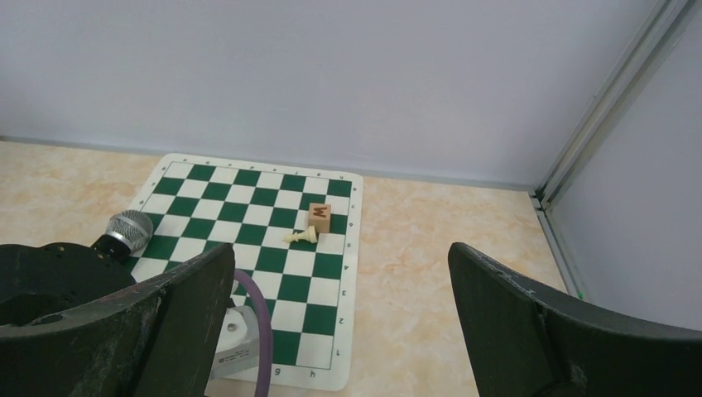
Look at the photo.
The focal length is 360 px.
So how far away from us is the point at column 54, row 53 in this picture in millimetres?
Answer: About 508 mm.
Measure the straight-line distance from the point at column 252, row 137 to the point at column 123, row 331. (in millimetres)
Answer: roughly 551 mm
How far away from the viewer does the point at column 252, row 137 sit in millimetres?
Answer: It's roughly 596 mm from the lens.
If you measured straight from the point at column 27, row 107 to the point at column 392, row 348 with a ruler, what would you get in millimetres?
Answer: About 680 mm, straight-line.
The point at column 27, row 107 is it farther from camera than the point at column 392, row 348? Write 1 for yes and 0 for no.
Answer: 1
